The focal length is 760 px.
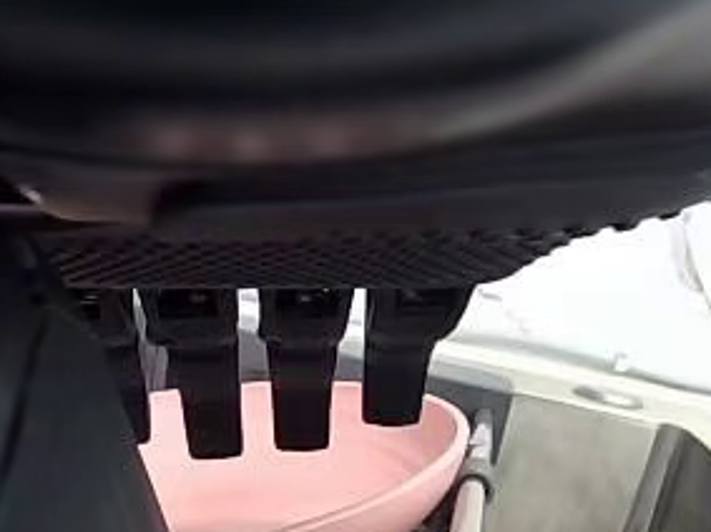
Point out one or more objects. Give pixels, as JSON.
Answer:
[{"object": "round pink plate", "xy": [307, 510]}]

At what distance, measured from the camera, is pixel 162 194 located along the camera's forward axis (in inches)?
2.48

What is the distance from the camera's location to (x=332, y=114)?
0.189 feet

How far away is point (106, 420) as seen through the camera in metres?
0.067

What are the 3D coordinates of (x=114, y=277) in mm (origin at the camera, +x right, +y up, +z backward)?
(-27, -1, -82)

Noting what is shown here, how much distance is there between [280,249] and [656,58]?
3.9 centimetres

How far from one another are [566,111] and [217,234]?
0.031m

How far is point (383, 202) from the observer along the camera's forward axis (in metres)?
0.067

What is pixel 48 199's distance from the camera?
62mm

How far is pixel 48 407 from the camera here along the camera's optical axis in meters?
0.060

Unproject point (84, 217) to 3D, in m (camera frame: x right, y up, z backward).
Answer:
(-0.024, 0.004, -0.065)

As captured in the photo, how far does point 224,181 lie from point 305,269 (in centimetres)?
2.5

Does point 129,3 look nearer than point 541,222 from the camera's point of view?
Yes

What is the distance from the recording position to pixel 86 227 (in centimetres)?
7.2

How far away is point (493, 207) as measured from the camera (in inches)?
2.66
